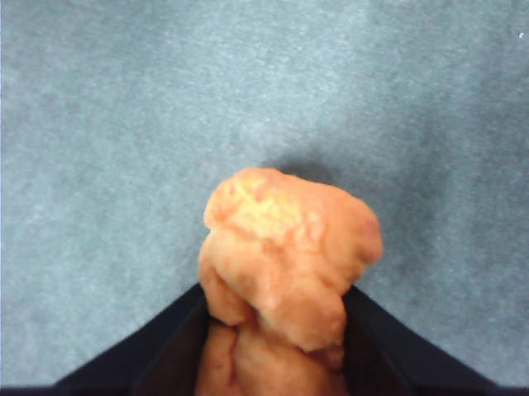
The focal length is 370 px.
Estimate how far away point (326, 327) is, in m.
0.087
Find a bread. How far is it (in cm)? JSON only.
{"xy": [290, 247], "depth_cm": 9.2}
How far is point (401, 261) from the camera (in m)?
0.133
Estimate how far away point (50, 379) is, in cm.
14.1
